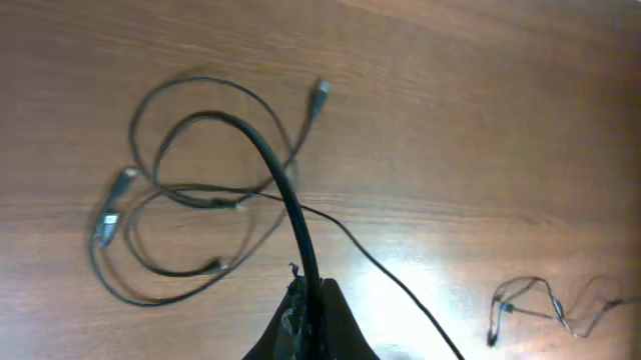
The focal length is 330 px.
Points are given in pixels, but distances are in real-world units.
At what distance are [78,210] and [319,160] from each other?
0.255 meters

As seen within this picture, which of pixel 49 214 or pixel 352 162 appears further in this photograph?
pixel 352 162

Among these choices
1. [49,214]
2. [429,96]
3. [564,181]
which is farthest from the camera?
[564,181]

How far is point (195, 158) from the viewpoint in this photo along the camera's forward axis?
347 mm

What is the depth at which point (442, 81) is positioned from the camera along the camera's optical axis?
1.494 feet

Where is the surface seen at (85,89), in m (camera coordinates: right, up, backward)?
(-0.223, 0.086, -0.305)

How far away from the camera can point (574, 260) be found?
2.000ft

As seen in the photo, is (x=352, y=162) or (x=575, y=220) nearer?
(x=352, y=162)

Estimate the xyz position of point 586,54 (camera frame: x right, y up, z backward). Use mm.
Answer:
(464, 221, -564)

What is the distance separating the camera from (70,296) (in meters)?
0.317

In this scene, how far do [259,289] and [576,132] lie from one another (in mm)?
601

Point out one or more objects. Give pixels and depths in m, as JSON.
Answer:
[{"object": "wooden table", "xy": [481, 130], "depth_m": 0.491}]

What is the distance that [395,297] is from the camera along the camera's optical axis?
0.462 meters

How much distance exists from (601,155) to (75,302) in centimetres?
84.3

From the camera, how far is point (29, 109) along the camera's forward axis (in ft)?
0.956

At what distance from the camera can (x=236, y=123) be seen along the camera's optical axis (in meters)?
0.355

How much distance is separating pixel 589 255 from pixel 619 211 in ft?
0.383

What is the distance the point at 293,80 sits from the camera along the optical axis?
37.8 cm
